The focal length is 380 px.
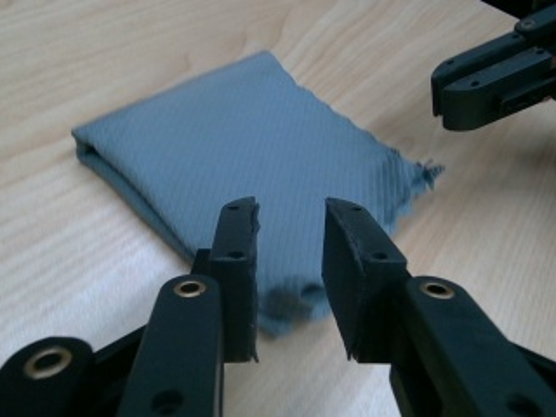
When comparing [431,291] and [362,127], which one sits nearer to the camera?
[431,291]

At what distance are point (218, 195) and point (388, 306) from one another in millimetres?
98

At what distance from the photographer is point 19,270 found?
12.2 centimetres

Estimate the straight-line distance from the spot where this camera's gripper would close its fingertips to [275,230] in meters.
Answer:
0.040

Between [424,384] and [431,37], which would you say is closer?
[424,384]

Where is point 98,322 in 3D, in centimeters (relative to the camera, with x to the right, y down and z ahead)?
(-5.9, 3.7, 11.9)

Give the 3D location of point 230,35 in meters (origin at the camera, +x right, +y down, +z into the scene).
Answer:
(-0.031, -0.113, 0.244)

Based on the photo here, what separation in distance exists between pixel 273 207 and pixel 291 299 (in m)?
0.047

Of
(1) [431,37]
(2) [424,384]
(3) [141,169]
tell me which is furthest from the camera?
(1) [431,37]

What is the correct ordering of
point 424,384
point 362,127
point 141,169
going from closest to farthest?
point 424,384, point 141,169, point 362,127

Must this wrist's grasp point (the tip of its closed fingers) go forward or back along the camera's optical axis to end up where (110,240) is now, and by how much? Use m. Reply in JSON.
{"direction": "forward", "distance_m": 0.024}

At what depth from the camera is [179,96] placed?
0.621ft

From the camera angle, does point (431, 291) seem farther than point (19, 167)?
No

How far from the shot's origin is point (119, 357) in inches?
2.43

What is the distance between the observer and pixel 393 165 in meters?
0.191

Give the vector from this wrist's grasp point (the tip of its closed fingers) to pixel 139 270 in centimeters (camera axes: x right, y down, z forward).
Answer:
(-5.2, 1.5, 1.9)

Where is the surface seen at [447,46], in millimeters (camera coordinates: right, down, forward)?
(136, -132, 313)

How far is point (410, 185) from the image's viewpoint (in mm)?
188

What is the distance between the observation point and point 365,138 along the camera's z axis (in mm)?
205

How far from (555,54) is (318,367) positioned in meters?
0.167

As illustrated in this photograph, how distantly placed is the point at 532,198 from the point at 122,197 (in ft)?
0.700

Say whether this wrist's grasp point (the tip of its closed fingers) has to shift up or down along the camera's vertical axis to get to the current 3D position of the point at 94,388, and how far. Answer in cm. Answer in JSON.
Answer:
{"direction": "down", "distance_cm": 2.0}

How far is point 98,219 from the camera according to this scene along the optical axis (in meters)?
0.141

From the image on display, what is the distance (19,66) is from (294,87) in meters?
0.144

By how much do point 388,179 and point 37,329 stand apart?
156mm

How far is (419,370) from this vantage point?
0.067m

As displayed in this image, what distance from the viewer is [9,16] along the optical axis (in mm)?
202
